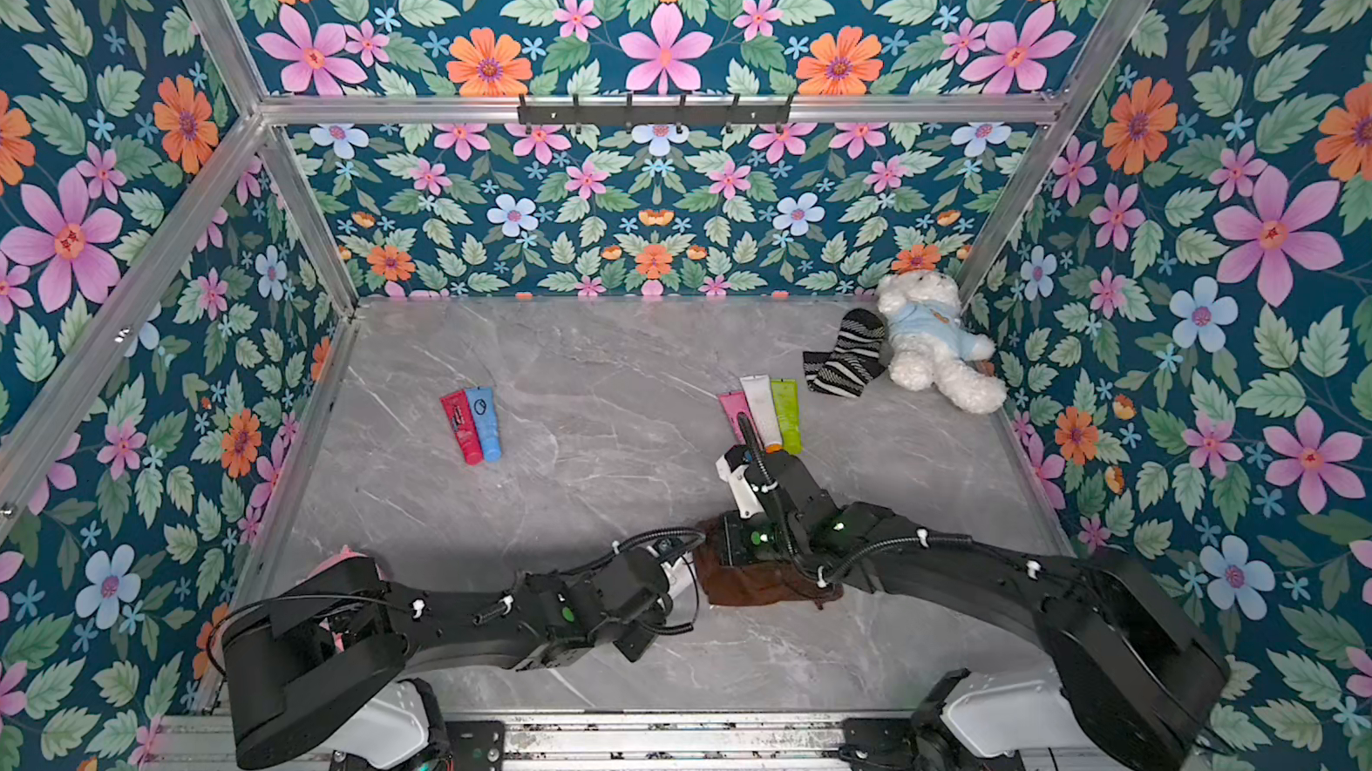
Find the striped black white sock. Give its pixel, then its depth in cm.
(862, 352), 111.8 cm
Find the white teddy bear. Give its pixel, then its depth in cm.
(932, 347), 104.6 cm
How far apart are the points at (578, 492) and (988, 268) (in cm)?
84.3
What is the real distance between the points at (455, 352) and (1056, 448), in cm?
100.1
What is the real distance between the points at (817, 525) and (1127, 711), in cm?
29.2
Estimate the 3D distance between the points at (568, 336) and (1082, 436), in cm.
82.6
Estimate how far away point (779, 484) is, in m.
0.678
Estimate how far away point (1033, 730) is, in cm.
54.7
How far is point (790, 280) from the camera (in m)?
1.232
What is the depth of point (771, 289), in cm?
125.0
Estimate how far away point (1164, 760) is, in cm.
41.7
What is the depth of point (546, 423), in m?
1.049
